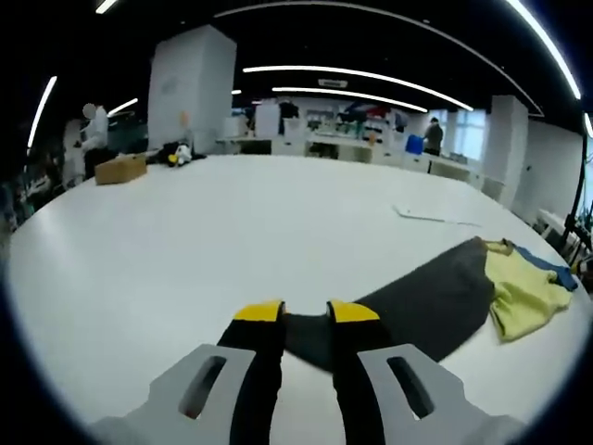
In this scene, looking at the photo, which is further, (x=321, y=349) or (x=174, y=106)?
(x=174, y=106)

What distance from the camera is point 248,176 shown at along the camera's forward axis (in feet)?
1.942

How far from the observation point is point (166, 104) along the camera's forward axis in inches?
71.81

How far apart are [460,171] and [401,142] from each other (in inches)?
46.79

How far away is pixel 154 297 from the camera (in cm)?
16.2

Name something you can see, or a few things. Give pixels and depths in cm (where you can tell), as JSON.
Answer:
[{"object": "cardboard box", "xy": [120, 169]}, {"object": "white table", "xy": [185, 241], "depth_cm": 26.3}, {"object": "thin flat sheet", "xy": [431, 217], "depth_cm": 39.6}]

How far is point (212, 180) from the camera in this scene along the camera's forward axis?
1.801 feet

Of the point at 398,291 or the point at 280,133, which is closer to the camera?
the point at 398,291

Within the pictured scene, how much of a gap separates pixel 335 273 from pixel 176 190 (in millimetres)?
484

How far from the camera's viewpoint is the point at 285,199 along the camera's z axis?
434mm

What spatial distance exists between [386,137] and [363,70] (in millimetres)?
2755

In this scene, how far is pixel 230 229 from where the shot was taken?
30.7cm

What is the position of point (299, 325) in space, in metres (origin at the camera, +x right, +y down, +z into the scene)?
(-0.005, 0.098, 0.160)

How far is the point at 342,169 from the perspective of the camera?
0.763m

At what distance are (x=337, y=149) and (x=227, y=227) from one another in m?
4.779

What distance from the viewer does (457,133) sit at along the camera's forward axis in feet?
11.756

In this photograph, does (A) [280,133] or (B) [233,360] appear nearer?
(B) [233,360]

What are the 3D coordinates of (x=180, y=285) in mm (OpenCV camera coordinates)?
(-146, 77, 186)
